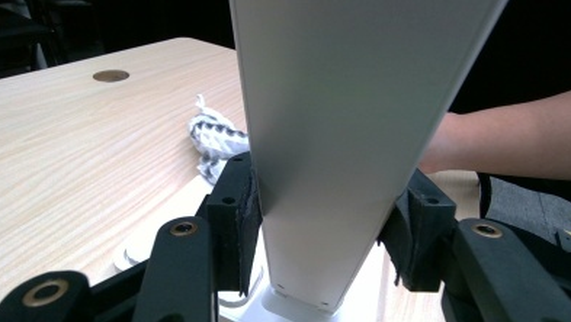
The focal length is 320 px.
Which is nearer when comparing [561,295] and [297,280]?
[561,295]

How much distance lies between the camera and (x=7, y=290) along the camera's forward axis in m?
0.196

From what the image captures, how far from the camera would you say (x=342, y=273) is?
12.4 cm

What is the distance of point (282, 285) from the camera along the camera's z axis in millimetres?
169

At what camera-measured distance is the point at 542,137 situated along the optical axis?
0.264 metres

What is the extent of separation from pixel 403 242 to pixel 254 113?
0.164ft

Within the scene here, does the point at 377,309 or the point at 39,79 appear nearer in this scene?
the point at 377,309

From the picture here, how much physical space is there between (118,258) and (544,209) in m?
1.801

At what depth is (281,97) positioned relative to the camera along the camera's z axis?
66mm

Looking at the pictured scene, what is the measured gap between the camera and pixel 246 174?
9.0 cm

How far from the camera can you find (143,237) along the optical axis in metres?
0.239

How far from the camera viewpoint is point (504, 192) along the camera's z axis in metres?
1.511

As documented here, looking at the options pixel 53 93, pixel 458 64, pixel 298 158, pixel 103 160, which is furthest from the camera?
pixel 53 93

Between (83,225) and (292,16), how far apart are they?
25.6 centimetres

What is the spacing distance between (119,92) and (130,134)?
119 millimetres

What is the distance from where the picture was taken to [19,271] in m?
0.206

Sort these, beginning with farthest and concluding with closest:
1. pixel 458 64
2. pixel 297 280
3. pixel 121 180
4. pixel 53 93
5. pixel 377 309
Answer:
1. pixel 53 93
2. pixel 121 180
3. pixel 377 309
4. pixel 297 280
5. pixel 458 64

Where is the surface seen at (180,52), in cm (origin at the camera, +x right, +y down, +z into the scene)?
(-19.6, -20.3, 59.6)

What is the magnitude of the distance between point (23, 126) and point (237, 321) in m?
0.327

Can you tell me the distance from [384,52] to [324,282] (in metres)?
0.116

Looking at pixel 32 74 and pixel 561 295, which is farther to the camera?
pixel 32 74

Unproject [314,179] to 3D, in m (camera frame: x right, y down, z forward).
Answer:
(0.008, 0.005, 0.081)

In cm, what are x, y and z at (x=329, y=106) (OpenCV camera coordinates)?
(0.9, -1.1, 6.3)
